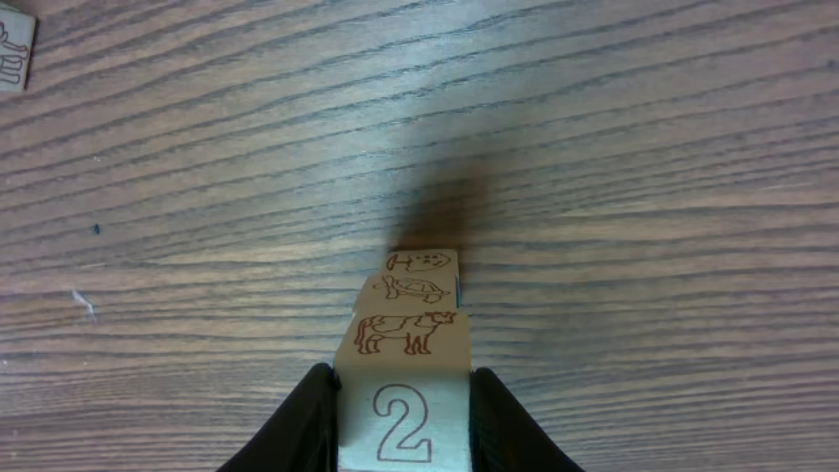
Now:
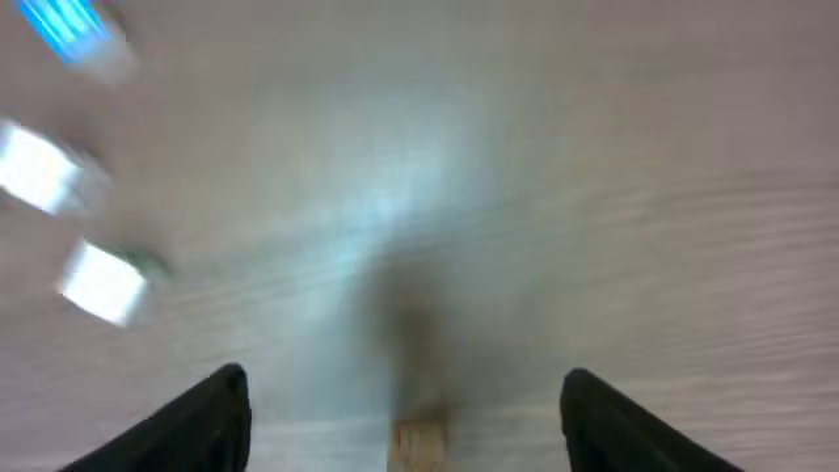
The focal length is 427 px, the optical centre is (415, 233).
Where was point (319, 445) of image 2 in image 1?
[285, 271]
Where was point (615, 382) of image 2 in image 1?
[737, 185]
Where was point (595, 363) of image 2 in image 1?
[709, 155]
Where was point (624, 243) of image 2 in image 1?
out of view
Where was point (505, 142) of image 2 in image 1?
out of view
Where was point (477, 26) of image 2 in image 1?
out of view
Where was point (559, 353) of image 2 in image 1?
[649, 138]
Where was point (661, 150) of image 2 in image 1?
out of view
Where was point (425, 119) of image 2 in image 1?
out of view
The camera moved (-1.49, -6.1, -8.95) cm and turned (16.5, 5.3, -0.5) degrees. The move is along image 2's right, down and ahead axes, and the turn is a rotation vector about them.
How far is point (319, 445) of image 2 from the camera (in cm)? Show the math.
Same point in image 1: (285, 271)
Lens distortion: small
Without the rotation = (285, 271) rotated by (-16.5, -5.3, 0.5) degrees = (228, 404)
Parallax in x = 228 − 319 = -91 px
Pixels from centre = 228 − 415 = -187 px
Depth = (focal length × move right − pixels from centre × move ahead) / parallax = (427 × (-1.49) − (-187) × (-8.95)) / (-91) = (-636.23 − 1673.65) / (-91) = -2309.88 / (-91) = 25.4 cm
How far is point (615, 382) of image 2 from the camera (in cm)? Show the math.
Same point in image 1: (737, 185)
Lens distortion: small
Without the rotation = (737, 185) rotated by (-16.5, -5.3, 0.5) degrees = (682, 311)
Parallax in y = 311 − 382 = -71 px
Pixels from centre = 311 − 233 = 78 px
Depth = (focal length × move down − pixels from centre × move ahead) / parallax = (427 × (-6.1) − 78 × (-8.95)) / (-71) = (-2604.7 − (-698.1)) / (-71) = -1906.6 / (-71) = 26.9 cm
